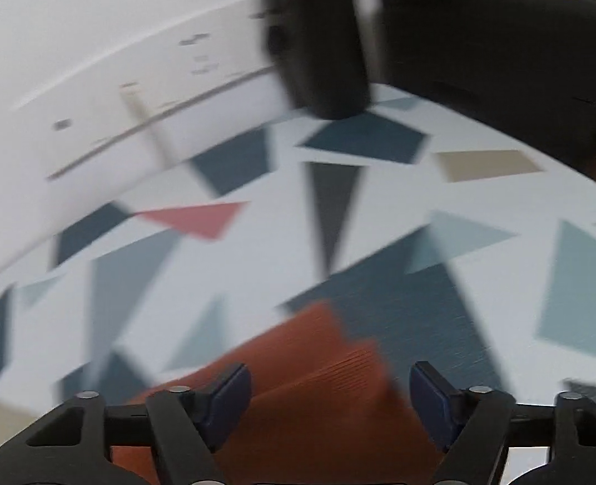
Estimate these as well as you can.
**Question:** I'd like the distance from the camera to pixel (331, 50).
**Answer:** The range from the camera to pixel (331, 50) is 16.0 inches.

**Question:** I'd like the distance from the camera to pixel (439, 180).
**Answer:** The range from the camera to pixel (439, 180) is 12.9 inches.

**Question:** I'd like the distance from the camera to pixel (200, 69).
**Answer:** The range from the camera to pixel (200, 69) is 17.2 inches.

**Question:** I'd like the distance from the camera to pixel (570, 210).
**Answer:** The range from the camera to pixel (570, 210) is 10.4 inches.

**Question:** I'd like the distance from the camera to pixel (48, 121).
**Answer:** The range from the camera to pixel (48, 121) is 15.1 inches.

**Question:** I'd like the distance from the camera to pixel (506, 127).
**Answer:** The range from the camera to pixel (506, 127) is 14.7 inches.

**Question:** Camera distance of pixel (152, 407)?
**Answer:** The distance between the lens and pixel (152, 407) is 3.2 inches.

